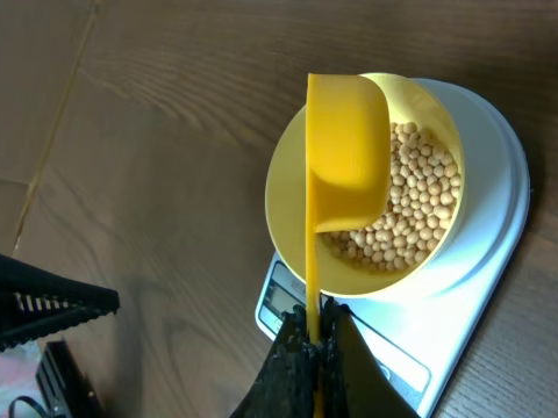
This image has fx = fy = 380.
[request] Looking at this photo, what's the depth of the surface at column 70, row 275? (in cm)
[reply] 62.8 cm
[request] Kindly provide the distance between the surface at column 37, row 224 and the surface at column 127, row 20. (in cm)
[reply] 43.2 cm
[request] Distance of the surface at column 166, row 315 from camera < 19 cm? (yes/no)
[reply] No
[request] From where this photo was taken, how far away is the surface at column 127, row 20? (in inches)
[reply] 26.1 in
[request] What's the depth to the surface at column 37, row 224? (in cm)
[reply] 77.8 cm
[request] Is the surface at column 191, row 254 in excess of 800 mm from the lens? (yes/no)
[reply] No
